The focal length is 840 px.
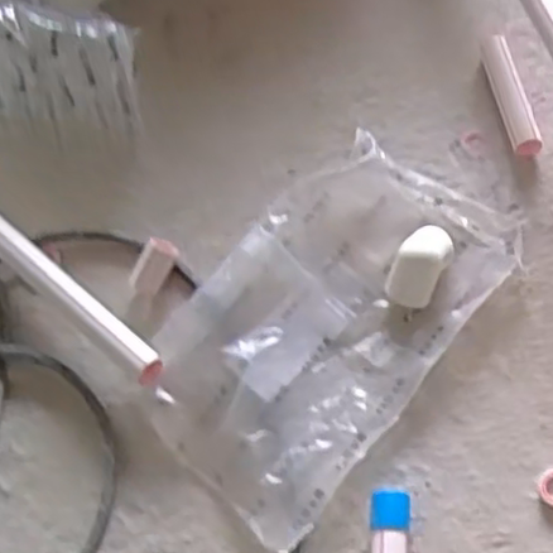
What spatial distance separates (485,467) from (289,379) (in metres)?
0.131

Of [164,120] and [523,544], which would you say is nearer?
[523,544]

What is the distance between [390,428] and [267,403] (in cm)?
7.8

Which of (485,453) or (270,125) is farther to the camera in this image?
(270,125)

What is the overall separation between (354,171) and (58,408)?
9.55 inches

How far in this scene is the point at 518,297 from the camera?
0.531m

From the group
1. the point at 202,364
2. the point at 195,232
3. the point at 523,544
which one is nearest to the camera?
the point at 523,544

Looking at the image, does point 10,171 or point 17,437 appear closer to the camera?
point 17,437

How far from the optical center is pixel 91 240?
601 millimetres

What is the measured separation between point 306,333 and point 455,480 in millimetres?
131

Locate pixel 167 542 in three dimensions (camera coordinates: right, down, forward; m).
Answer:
(-0.063, 0.156, 0.512)

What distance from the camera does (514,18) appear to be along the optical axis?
0.619 m

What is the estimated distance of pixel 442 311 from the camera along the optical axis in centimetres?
52.9

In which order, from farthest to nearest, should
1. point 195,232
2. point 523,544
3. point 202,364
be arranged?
point 195,232 > point 202,364 > point 523,544

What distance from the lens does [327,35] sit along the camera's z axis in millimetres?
642

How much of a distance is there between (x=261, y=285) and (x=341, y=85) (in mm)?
171

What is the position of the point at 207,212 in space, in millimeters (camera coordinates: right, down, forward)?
(-46, -45, 603)

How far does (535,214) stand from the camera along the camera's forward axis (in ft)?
1.807

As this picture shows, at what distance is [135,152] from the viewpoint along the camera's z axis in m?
0.623

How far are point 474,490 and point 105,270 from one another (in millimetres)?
286

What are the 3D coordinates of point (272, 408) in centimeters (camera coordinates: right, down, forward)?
(-0.2, 8.1, 52.3)

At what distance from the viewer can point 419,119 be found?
1.968 feet

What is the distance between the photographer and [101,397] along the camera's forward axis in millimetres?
557
